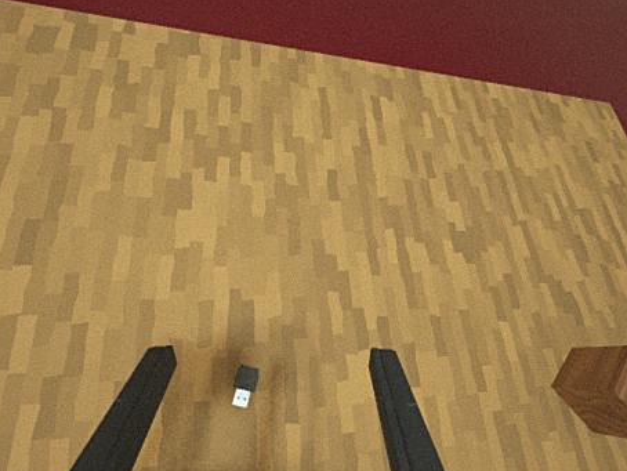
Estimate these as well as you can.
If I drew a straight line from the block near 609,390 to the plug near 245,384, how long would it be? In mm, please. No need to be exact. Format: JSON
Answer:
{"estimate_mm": 330}
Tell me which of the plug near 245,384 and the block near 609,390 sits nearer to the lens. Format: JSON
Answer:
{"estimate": "plug"}
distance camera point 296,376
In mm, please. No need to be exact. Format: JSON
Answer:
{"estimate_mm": 285}
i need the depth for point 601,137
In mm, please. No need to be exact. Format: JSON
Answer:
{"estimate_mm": 552}
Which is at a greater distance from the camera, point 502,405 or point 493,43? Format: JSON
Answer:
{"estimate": "point 493,43"}
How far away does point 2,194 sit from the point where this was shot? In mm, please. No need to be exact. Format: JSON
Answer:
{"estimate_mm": 269}
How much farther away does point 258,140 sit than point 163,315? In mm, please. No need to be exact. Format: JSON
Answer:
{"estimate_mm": 93}
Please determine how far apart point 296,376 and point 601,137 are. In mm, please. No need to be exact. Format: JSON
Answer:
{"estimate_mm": 626}
